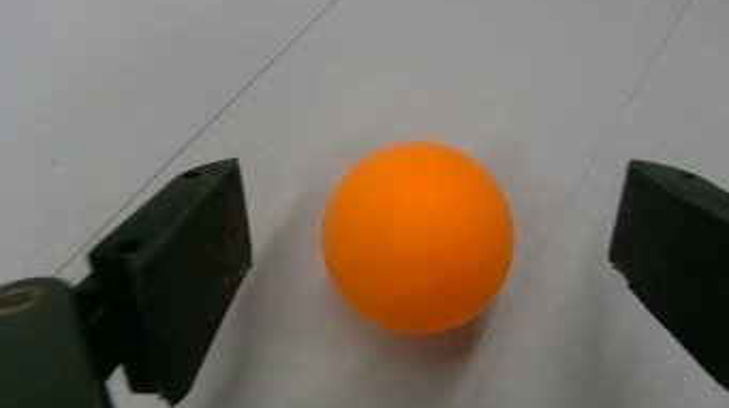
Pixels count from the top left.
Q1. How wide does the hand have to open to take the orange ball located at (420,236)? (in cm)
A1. I'd say 3.7 cm.

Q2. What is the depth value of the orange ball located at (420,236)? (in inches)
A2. The camera is 3.2 in from the orange ball located at (420,236).

